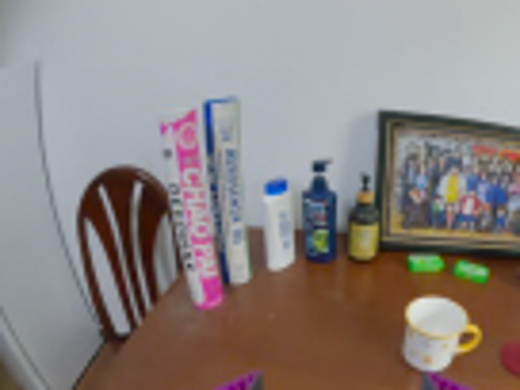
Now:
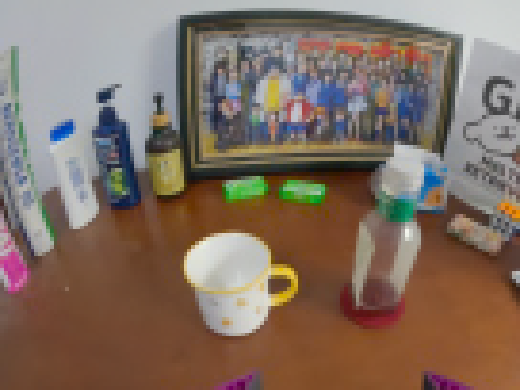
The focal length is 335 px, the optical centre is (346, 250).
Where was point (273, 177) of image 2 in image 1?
[447, 257]
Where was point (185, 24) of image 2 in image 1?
[384, 119]
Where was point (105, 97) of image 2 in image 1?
[319, 168]
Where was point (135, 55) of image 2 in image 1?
[334, 133]
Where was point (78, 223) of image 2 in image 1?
[275, 266]
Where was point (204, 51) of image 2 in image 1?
[398, 144]
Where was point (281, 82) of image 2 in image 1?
[458, 179]
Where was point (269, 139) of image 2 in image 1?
[445, 225]
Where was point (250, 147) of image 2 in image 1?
[429, 229]
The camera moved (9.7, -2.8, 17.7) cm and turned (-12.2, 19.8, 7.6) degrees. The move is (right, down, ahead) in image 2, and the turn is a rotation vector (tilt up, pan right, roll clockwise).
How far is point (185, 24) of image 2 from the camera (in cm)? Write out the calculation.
Same point in image 1: (384, 119)
Lens distortion: too large to triangulate
Estimated depth: about 45.3 cm
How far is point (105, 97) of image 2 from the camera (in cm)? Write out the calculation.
Same point in image 1: (319, 168)
Lens distortion: too large to triangulate
Estimated depth: about 40.7 cm
